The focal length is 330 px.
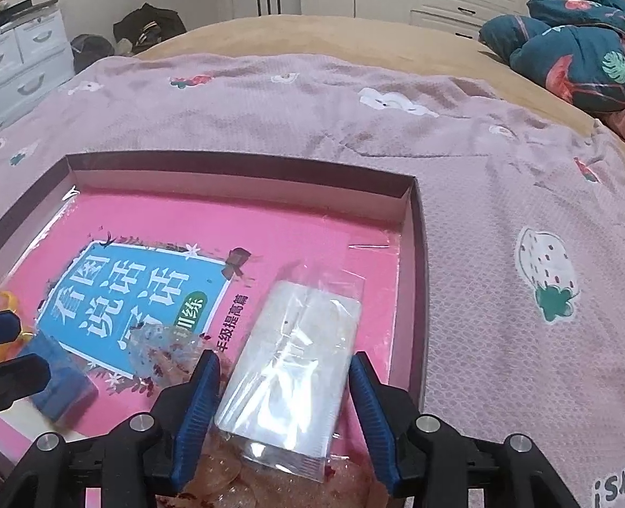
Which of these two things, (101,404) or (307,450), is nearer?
(307,450)

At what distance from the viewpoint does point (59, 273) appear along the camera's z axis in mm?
187

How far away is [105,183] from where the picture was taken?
250 mm

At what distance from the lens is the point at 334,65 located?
44.5 cm

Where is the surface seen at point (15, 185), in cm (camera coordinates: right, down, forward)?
(-34.2, -9.0, 26.2)

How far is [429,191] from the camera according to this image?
0.801 ft

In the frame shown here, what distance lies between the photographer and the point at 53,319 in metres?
0.160

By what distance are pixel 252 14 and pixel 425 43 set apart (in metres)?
2.570

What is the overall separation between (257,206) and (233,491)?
186mm

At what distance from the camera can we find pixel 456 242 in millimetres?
206

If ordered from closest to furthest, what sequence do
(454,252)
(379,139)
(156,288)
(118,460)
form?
(118,460) → (156,288) → (454,252) → (379,139)

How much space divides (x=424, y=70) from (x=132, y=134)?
548 mm

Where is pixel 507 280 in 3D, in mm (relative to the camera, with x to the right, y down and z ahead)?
(121, 14, 179)

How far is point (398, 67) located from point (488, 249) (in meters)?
0.503

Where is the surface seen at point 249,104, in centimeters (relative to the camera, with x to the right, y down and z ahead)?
(-6.9, -17.4, 34.7)

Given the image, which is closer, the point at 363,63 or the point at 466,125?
the point at 466,125

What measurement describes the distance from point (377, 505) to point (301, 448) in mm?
41

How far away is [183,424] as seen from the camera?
0.072 meters

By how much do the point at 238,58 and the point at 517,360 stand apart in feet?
1.909

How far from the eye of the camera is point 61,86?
1.763ft

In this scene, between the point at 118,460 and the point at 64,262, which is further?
the point at 64,262

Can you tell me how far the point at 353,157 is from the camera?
10.76 inches

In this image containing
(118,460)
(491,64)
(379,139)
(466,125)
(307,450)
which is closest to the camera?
(118,460)
